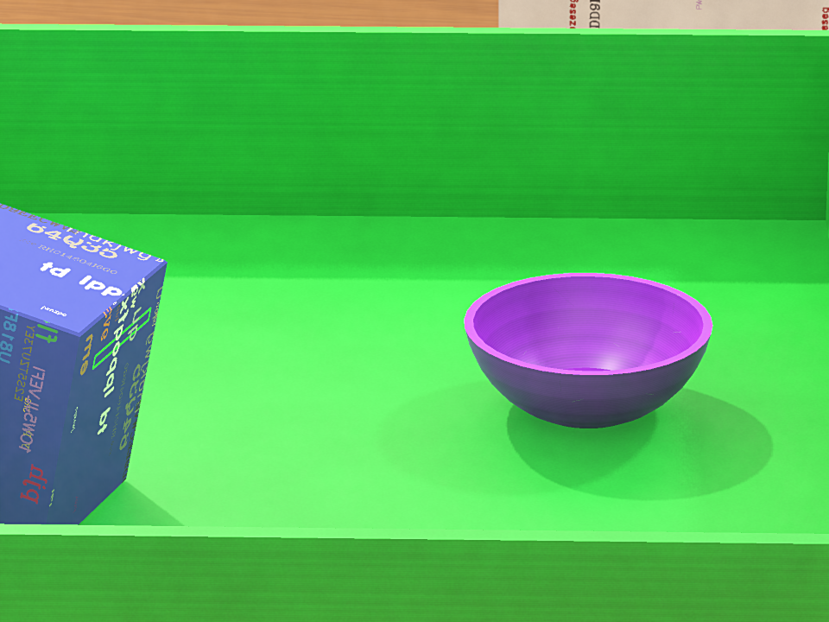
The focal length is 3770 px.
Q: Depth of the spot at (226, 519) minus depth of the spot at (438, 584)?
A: Seen from the camera, the spot at (226, 519) lies further off than the spot at (438, 584) by about 0.16m.
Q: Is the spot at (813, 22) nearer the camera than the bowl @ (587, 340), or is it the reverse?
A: When the spot at (813, 22) and the bowl @ (587, 340) are compared by distance to the camera, the closer is the bowl @ (587, 340).
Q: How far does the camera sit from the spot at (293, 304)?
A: The distance between the lens and the spot at (293, 304) is 1.32m.
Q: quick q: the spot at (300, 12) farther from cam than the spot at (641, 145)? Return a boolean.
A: true
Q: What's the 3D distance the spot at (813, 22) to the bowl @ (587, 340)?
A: The estimated distance from the bowl @ (587, 340) to the spot at (813, 22) is 1.73m.
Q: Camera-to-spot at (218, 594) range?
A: Seen from the camera, the spot at (218, 594) lies at a depth of 1.01m.
